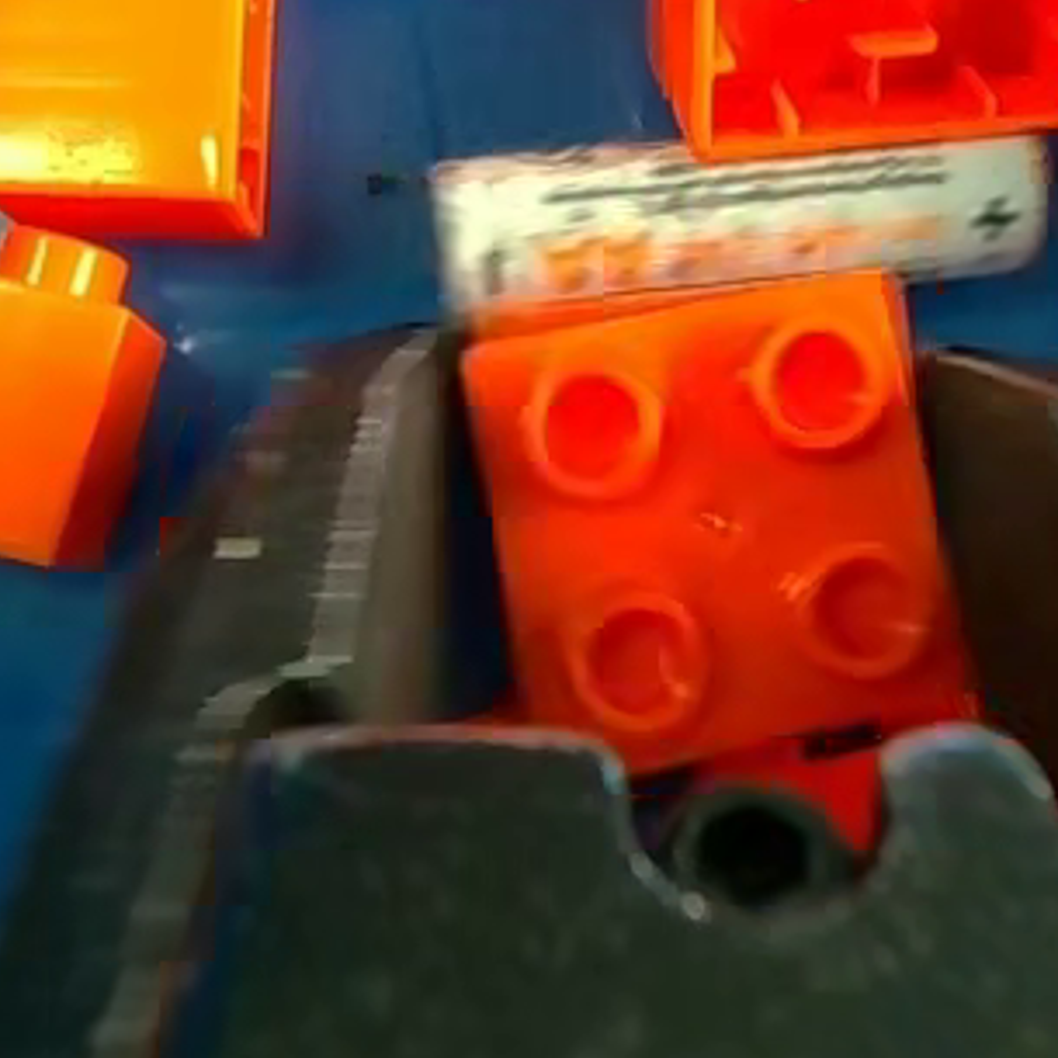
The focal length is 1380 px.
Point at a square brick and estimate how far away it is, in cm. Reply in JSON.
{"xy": [709, 508], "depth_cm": 9.7}
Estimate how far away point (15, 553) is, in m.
0.09
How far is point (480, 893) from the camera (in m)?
0.05
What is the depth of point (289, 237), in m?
0.11
